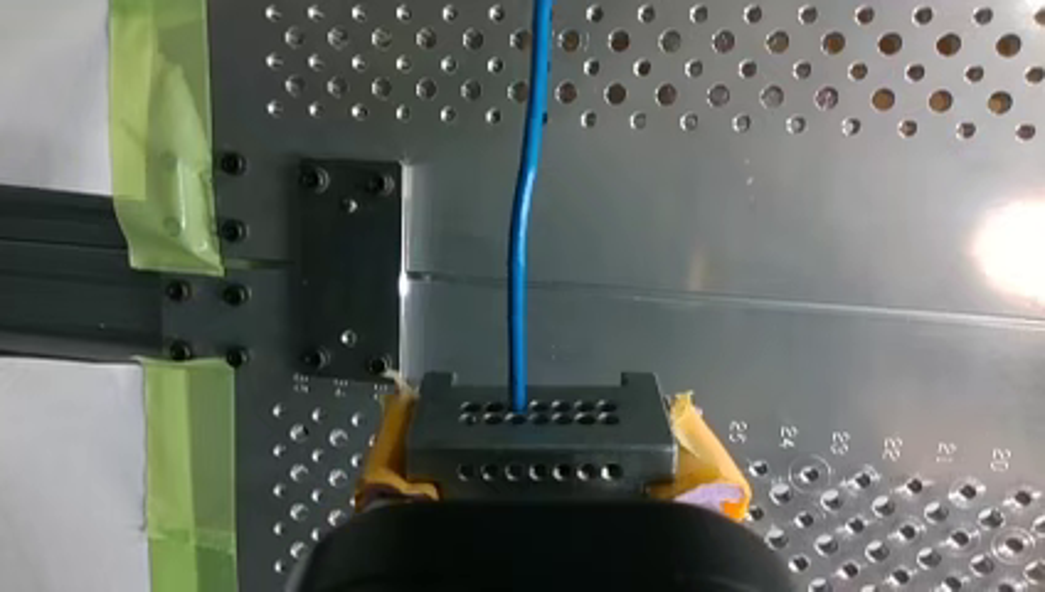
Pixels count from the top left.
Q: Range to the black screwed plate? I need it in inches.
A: 13.0 inches
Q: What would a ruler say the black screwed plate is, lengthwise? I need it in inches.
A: 3.8 inches
